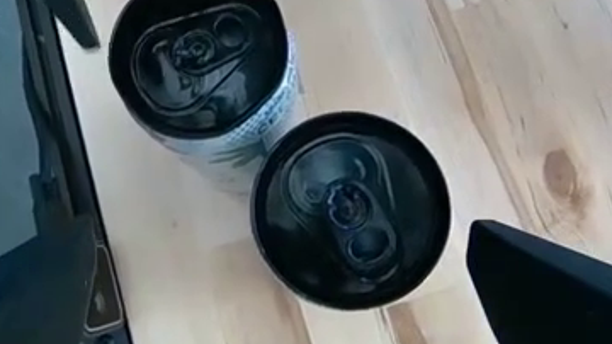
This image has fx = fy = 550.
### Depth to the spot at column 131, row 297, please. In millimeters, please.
Its depth is about 303 millimeters.

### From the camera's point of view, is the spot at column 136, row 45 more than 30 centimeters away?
No

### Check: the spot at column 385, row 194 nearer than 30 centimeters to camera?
Yes

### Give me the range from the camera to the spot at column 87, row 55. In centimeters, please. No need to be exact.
Maybe 32 centimeters.

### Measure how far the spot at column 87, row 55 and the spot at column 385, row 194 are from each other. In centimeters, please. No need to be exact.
Around 24 centimeters.

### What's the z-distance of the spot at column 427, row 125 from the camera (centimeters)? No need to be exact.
Roughly 32 centimeters from the viewpoint.

